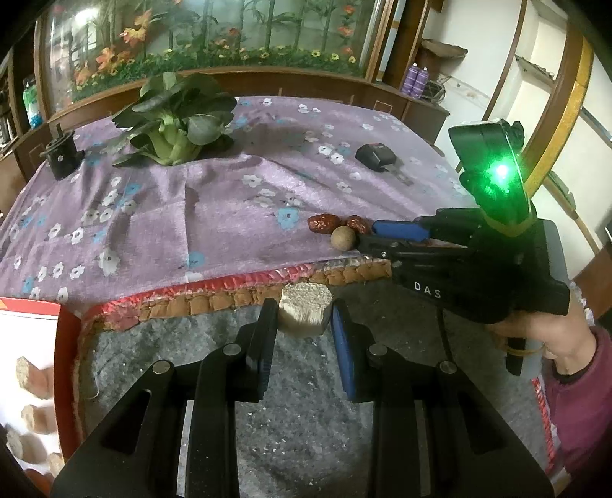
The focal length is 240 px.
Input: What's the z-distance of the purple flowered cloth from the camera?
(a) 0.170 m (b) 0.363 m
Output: a
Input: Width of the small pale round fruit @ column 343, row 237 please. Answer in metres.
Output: 0.022 m
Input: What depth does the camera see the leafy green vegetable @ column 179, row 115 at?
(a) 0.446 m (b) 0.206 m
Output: b
